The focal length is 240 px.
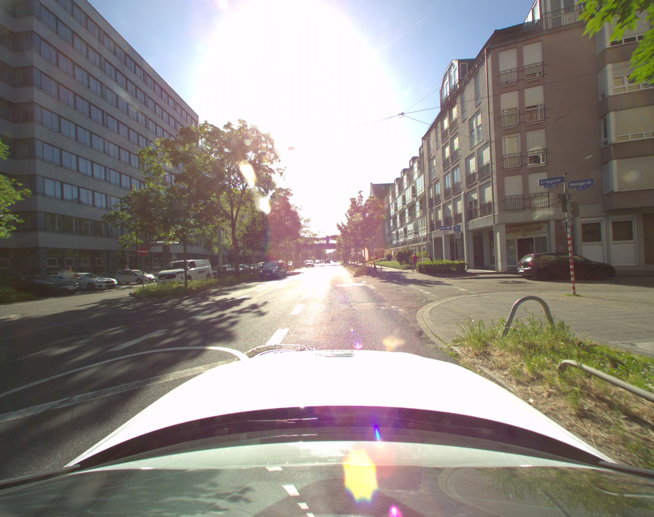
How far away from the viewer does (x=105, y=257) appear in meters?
33.1

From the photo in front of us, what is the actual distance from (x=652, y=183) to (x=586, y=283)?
9483 mm

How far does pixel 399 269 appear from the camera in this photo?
24677 millimetres

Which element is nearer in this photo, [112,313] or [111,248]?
[112,313]

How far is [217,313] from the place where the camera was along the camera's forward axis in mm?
7166

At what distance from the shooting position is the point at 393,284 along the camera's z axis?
41.1ft

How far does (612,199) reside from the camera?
14.4 metres

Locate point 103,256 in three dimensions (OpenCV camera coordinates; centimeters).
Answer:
(-3191, -9, 3417)

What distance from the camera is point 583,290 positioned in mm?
9004

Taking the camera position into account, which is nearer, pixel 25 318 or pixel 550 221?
pixel 25 318

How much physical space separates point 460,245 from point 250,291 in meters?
21.4

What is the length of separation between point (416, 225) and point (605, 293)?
29698mm

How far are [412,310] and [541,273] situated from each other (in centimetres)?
1078

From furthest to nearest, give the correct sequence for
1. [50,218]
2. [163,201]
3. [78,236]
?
[78,236], [50,218], [163,201]

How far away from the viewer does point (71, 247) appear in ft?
93.3

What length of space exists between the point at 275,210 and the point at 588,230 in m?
31.4

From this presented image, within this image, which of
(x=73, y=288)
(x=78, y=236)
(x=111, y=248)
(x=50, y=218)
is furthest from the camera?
(x=111, y=248)

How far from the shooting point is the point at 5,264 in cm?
2619

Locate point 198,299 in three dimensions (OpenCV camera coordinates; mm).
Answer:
(-6029, 1874, 11080)

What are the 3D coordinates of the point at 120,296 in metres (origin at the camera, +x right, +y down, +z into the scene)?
(-11.58, 2.16, 13.43)

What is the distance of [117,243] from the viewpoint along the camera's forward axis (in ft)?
113

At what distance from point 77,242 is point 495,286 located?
1649 inches
